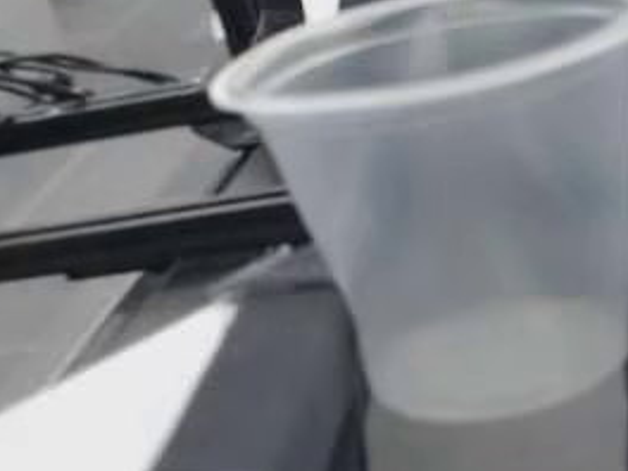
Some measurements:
### What depth would a depth sensor at the camera report for the spot at pixel (x=32, y=162) (meters)? Round it. Answer in JSON.
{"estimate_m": 0.93}

### Please estimate how far the spot at pixel (x=600, y=457) lies from the spot at pixel (x=32, y=162). Measure in meters. Round it. Answer in JSON.
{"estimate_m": 0.56}

### how far away is the spot at pixel (x=79, y=70) from the camera in this shot
Measure in meters. Round it. Answer in JSON.
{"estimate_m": 0.94}

### Next, the distance between the spot at pixel (x=143, y=291) and the spot at pixel (x=79, y=70). Measure in meters. Round it. Answer in JSON.
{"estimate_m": 0.30}

### Which one is closer up, the spot at pixel (x=53, y=205) or the spot at pixel (x=600, y=457)? Answer in JSON.
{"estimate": "spot at pixel (x=600, y=457)"}

### Measure the spot at pixel (x=53, y=205) to the spot at pixel (x=141, y=327), straight line. Measure in meters. Round it. Answer in JSON.
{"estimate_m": 0.23}

